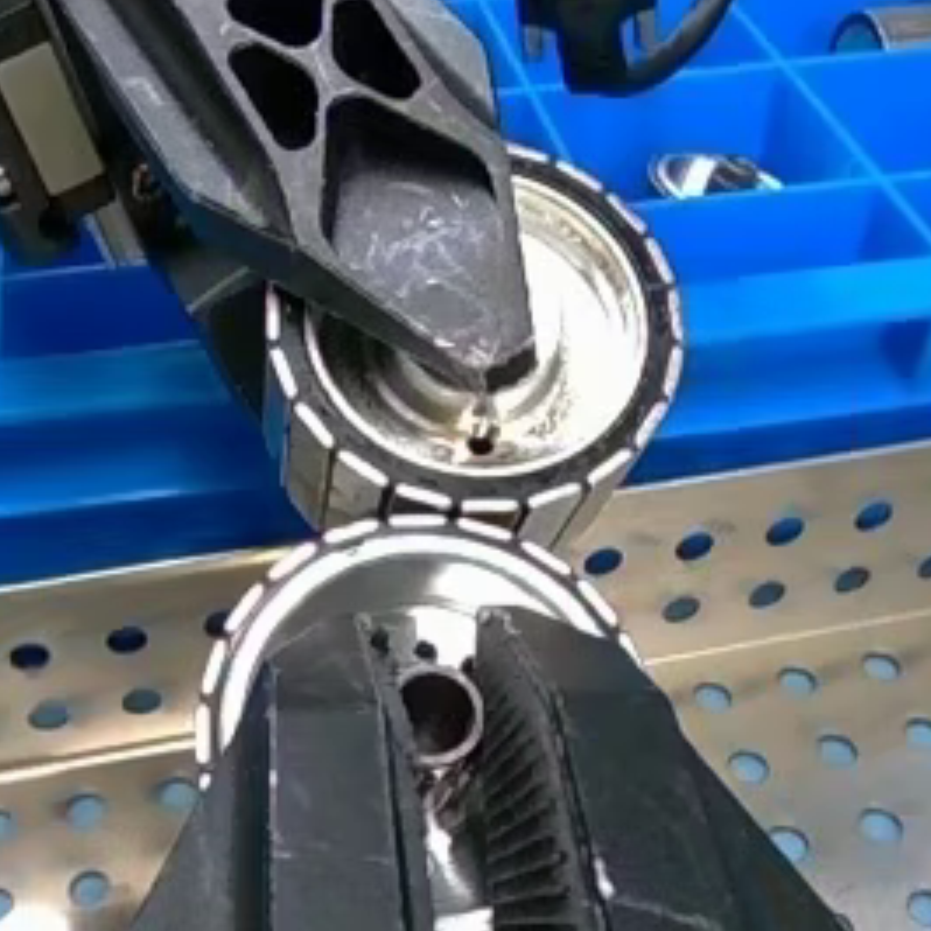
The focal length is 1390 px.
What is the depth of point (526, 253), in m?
0.11
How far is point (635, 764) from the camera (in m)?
0.07
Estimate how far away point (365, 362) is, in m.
0.11
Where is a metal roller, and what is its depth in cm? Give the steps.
Position in the image: (379, 439)
Edges: (288, 492), (669, 270)
Apparent size = sqrt((669 - 288)^2 + (492 - 270)^2) = 441 px
Actual size: about 3.7 cm
Distance = focal length * actual size / apparent size = 1390 * 3.7 / 441 = 11.7 cm
